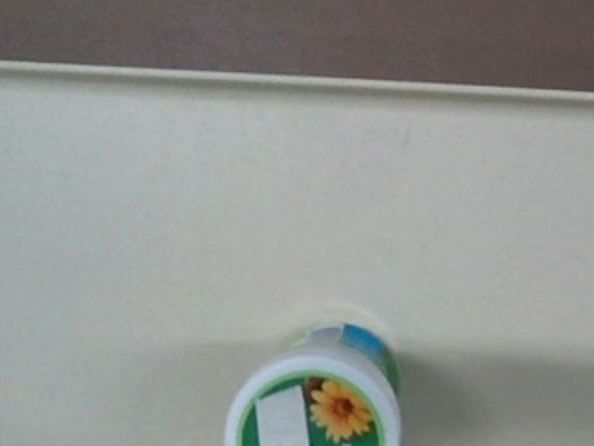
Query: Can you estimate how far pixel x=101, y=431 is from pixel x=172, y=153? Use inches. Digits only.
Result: 4.8
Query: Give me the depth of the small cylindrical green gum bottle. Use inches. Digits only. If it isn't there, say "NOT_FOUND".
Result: 8.8
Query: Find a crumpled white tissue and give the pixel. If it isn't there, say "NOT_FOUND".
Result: NOT_FOUND
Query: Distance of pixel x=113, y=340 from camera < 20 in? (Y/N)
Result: Y.
